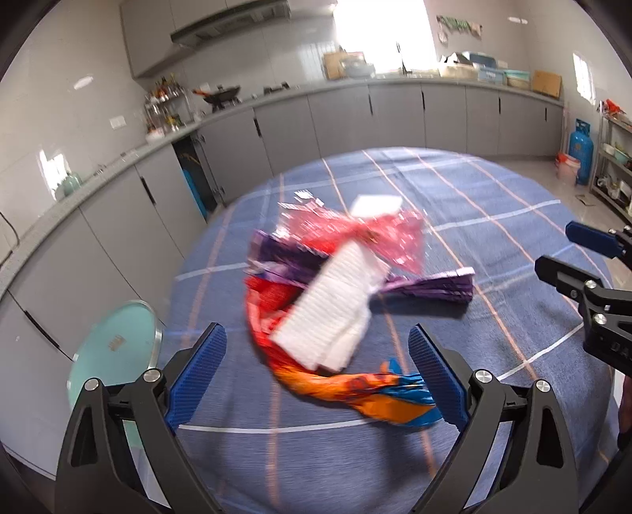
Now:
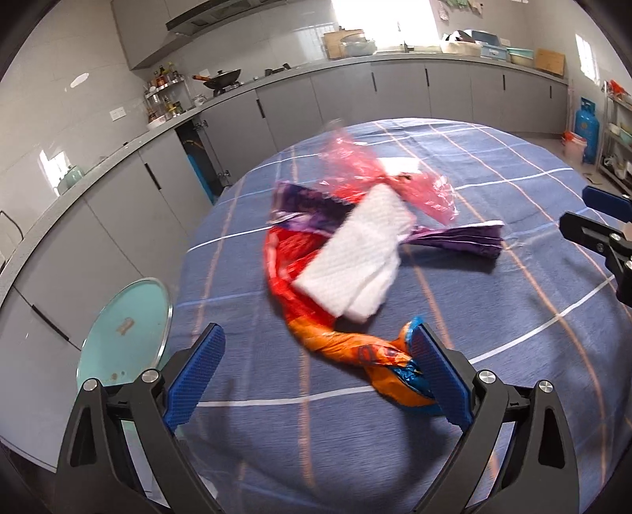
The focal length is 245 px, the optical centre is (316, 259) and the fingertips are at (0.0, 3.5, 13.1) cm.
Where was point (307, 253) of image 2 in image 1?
[283, 306]
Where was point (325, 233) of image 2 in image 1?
[300, 284]
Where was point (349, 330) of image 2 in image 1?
[323, 375]
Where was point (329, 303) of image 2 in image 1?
[303, 358]
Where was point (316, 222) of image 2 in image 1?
[291, 273]
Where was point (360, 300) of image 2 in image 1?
[332, 355]
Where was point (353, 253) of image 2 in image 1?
[326, 308]
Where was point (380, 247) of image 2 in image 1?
[351, 302]
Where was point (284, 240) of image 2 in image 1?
[262, 292]
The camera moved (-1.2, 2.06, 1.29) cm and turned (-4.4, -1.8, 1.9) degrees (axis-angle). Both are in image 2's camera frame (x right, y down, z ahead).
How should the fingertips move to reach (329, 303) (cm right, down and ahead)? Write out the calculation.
In image 1: (303, 358)
Lens distortion: too large to triangulate
Estimated depth: about 13.7 cm
Right of the camera = (x - centre x) * depth / focal length = (329 - 316) * 13.7 / 245 = 0.7 cm
Down from the camera = (y - centre y) * depth / focal length = (303 - 259) * 13.7 / 245 = 2.5 cm
Offset = (right, down, depth) - fingertips = (0.7, 2.5, 13.7) - (0.0, 3.5, 13.1) = (0.7, -1.0, 0.6) cm
Would closing now pinch that exact spot? maybe
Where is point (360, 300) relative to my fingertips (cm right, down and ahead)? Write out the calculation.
In image 1: (332, 355)
Lens distortion: too large to triangulate
Estimated depth: about 13.6 cm
Right of the camera = (x - centre x) * depth / focal length = (360 - 316) * 13.6 / 245 = 2.4 cm
Down from the camera = (y - centre y) * depth / focal length = (300 - 259) * 13.6 / 245 = 2.3 cm
Offset = (right, down, depth) - fingertips = (2.4, 2.3, 13.6) - (0.0, 3.5, 13.1) = (2.4, -1.2, 0.5) cm
Would closing now pinch that exact spot? maybe
